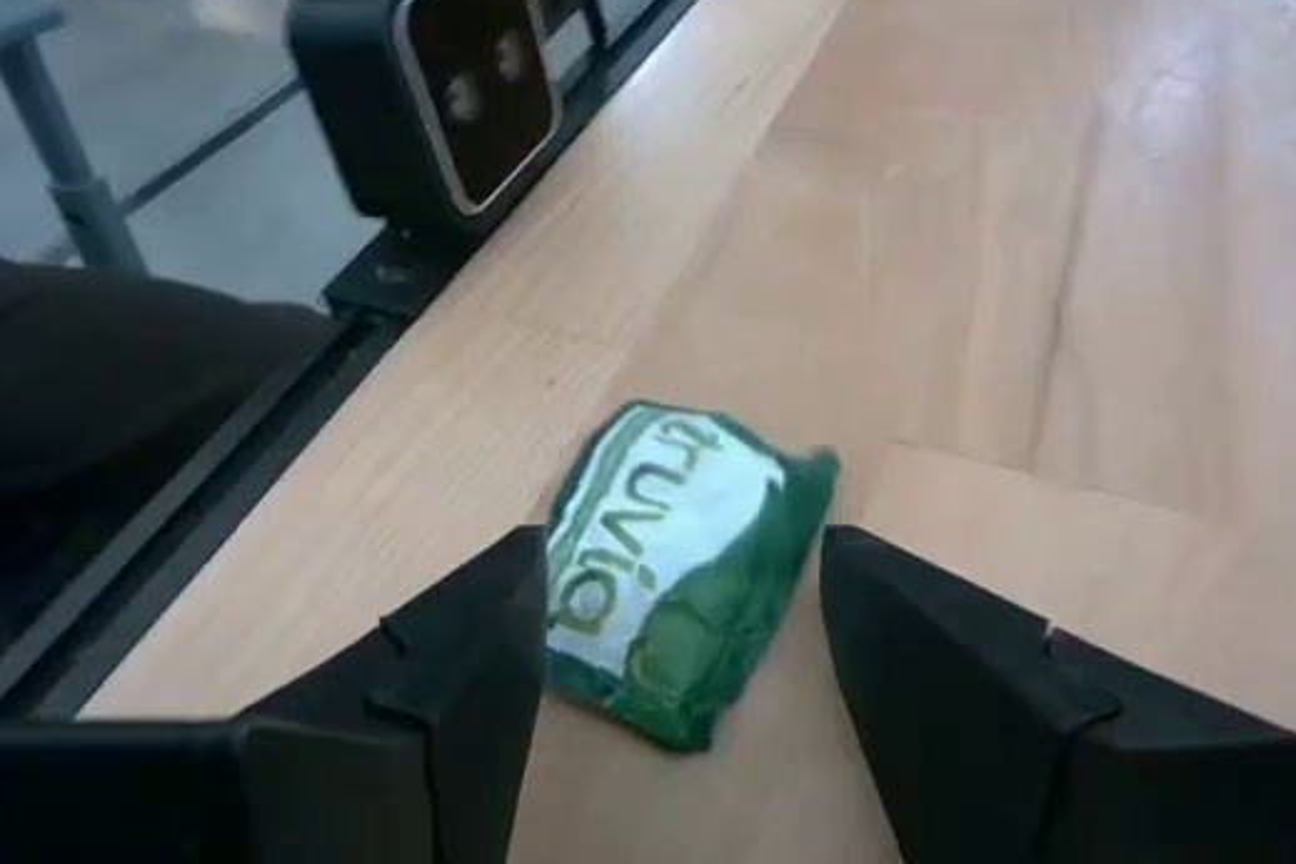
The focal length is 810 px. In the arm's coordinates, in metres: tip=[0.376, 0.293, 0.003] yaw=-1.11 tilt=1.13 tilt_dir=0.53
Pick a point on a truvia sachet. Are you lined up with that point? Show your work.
Truvia sachet: pixel (680, 573)
Spot straight below the gripper: (682, 556)
Offset right in the picture ~ 0.000 m
Offset up in the picture ~ -0.005 m
Picture right, in the arm's axes = (cos(yaw), sin(yaw)) = (cos(-1.11), sin(-1.11)) = (0.445, -0.896)
Picture up, in the arm's axes = (-sin(yaw), cos(yaw)) = (0.896, 0.445)
Move = offset right * picture right + offset up * picture up = 0.000 * (0.445, -0.896) + (-0.005) * (0.896, 0.445) = (-0.004, -0.002) m
Target = tip + move = (0.376, 0.293) + (-0.004, -0.002) = (0.372, 0.291) m
Distance to move = sqrt((-0.004)**2 + (-0.002)**2) = 0.004 m
Lined up (within 0.02 m)? 0.004 < 0.02, so yes
